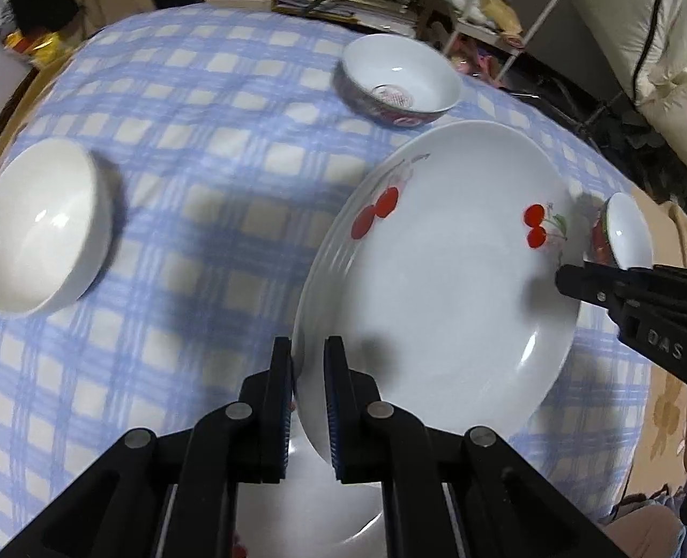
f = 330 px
Q: how far past point (136,500) is point (222,379), depth-wise
Measure in cm. Answer in JSON.
A: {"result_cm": 17.1}
Q: Quick one: point (210,282) nearer the lens than point (487,280)? Answer in JSON.
A: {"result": false}
Q: Any idea how far point (136,500) is from point (210,282)? Measure in cm. Answer in JSON.
A: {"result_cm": 19.4}
Q: Is point (472,327) or is point (229,414) the farther one from the camera? Answer in JSON.
A: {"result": "point (472,327)"}
Q: Between point (472,327) and point (337,367), how far is it? Measure in cm. Answer in JSON.
A: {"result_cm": 10.8}
Q: what depth is point (337,367) at
Measure in cm. Answer in JSON.
A: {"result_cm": 10.2}
